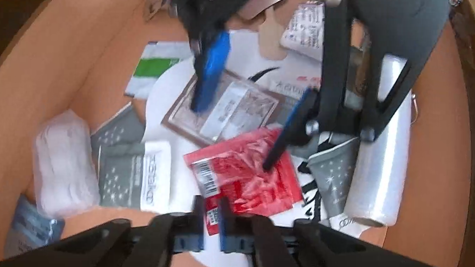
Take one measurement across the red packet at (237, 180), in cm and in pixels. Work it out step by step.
Physical span ≈ 6.1 cm
Edges: (201, 192), (291, 163)
Span in the image = √((291 − 201)² + (192 − 163)²) = 95 px
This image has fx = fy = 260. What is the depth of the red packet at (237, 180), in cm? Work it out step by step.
Distance from the camera = focal length × physical span ÷ span in the image = 260 × 6.1 ÷ 95 = 16.7 cm
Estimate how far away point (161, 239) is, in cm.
8.1
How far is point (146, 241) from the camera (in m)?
0.078
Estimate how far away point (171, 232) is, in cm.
9.1
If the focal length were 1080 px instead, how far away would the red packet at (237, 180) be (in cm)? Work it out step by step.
Distance from the camera = focal length × physical span ÷ span in the image = 1080 × 6.1 ÷ 95 = 69.3 cm
